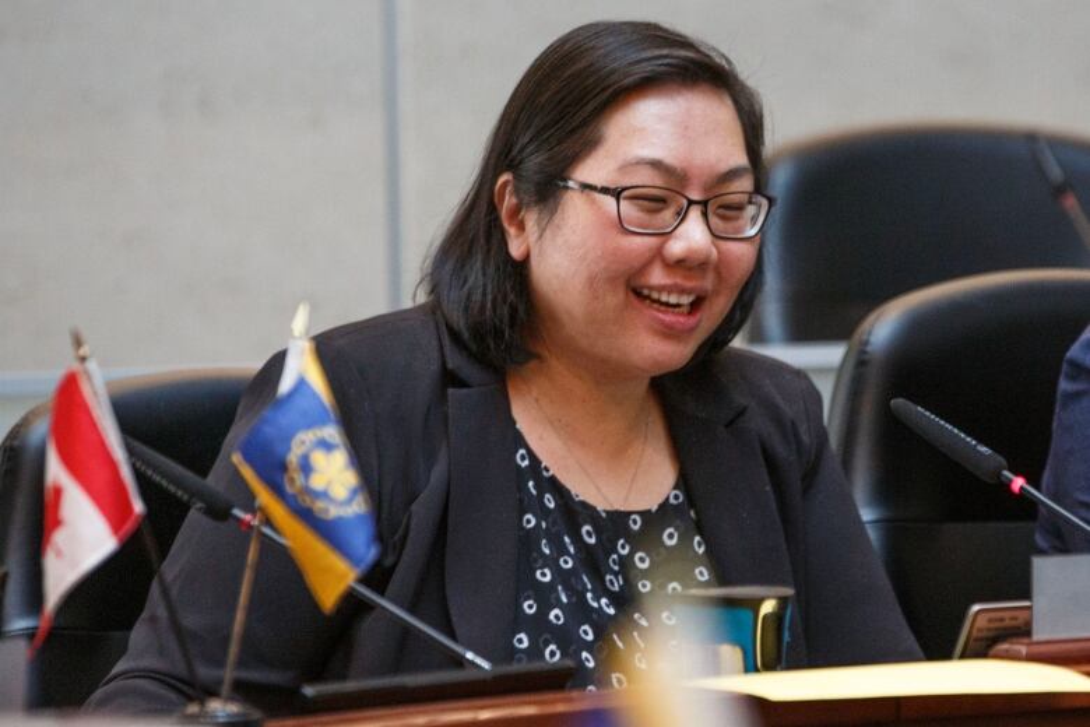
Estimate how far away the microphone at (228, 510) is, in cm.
476.4
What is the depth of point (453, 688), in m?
4.557
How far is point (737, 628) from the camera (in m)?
4.873
